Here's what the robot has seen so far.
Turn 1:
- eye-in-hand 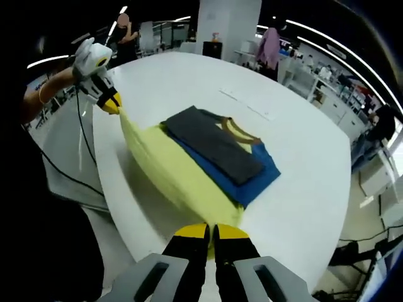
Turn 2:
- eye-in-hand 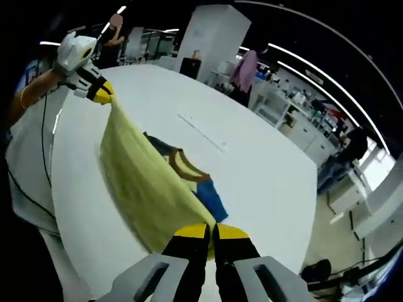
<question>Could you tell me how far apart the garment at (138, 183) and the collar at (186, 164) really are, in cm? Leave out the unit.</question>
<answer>21.0</answer>
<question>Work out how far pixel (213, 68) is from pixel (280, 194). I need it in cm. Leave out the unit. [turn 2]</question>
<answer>307.6</answer>
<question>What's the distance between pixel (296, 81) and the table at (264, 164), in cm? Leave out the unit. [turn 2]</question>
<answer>639.8</answer>
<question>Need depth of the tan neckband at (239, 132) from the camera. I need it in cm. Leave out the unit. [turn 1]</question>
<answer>38.7</answer>
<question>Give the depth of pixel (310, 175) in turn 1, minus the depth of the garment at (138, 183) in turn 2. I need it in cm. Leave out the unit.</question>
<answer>16.0</answer>
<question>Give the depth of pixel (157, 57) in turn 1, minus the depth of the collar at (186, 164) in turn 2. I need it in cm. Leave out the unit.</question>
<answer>76.9</answer>
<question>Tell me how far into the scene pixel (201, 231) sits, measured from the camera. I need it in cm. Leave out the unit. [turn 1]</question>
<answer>9.3</answer>
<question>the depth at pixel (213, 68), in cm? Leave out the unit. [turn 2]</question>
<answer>250.8</answer>
